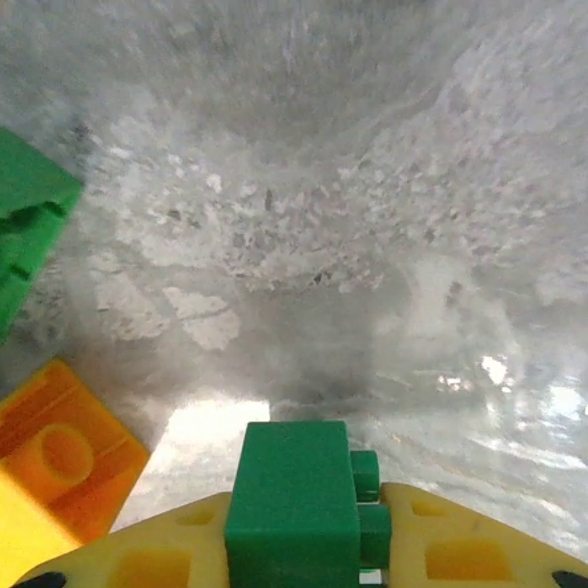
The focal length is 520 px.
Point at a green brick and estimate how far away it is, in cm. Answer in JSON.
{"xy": [293, 519], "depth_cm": 7.3}
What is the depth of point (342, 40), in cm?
8.7
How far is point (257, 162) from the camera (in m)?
0.10
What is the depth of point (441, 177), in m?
0.10
